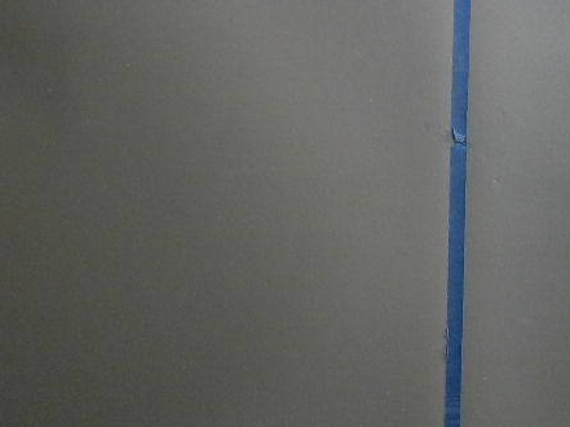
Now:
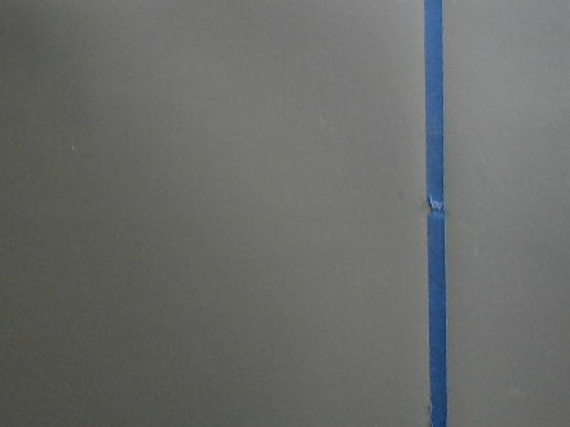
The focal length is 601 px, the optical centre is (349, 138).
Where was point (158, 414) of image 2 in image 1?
[189, 325]
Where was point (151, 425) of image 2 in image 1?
[182, 335]
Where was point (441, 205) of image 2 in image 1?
[464, 137]
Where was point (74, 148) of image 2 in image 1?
[128, 66]
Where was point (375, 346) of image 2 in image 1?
[397, 269]
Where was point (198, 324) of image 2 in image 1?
[232, 239]
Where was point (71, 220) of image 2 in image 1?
[121, 134]
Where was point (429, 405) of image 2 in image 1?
[446, 330]
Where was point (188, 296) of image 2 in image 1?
[224, 212]
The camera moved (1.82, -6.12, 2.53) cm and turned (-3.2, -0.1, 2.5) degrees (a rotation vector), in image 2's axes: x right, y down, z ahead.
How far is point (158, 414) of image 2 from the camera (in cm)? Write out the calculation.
In image 1: (189, 325)
Lens distortion: small
Without the rotation = (189, 325) rotated by (3.2, 0.1, -2.5) degrees = (200, 295)
Parallax in y = 295 − 414 = -119 px
Pixels from centre = 295 − 138 = 157 px
Depth = (focal length × move down − pixels from centre × move ahead) ÷ parallax = (601 × (-6.12) − 157 × 2.53) ÷ (-119) = (-3678.12 − 397.21) ÷ (-119) = -4075.33 ÷ (-119) = 34.2 cm
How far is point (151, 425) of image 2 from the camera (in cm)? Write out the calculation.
In image 1: (182, 335)
Lens distortion: small
Without the rotation = (182, 335) rotated by (3.2, 0.1, -2.5) degrees = (194, 305)
Parallax in y = 305 − 425 = -120 px
Pixels from centre = 305 − 138 = 167 px
Depth = (focal length × move down − pixels from centre × move ahead) ÷ parallax = (601 × (-6.12) − 167 × 2.53) ÷ (-120) = (-3678.12 − 422.51) ÷ (-120) = -4100.63 ÷ (-120) = 34.2 cm
